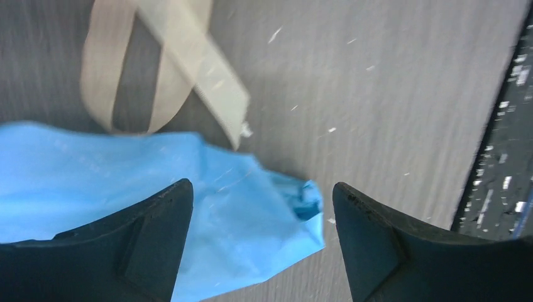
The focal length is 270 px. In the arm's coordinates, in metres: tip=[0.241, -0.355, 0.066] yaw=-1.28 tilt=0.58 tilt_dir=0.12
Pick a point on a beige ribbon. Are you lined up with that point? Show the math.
Beige ribbon: at (195, 67)
Going straight down, the gripper lands at: (256, 164)
Gap right in the picture ~ -0.037 m
Gap up in the picture ~ 0.062 m
Picture right, in the arm's axes = (cos(yaw), sin(yaw)) = (cos(-1.28), sin(-1.28)) = (0.287, -0.958)
Picture up, in the arm's axes = (-sin(yaw), cos(yaw)) = (0.958, 0.287)
Move = gap right * picture right + gap up * picture up = -0.037 * (0.287, -0.958) + 0.062 * (0.958, 0.287) = (0.049, 0.053) m
New position = tip + move = (0.241, -0.355) + (0.049, 0.053) = (0.290, -0.302) m
Length of the move = sqrt(0.049**2 + 0.053**2) = 0.072 m
Lined up (within 0.02 m)? 0.072 >= 0.02, so no
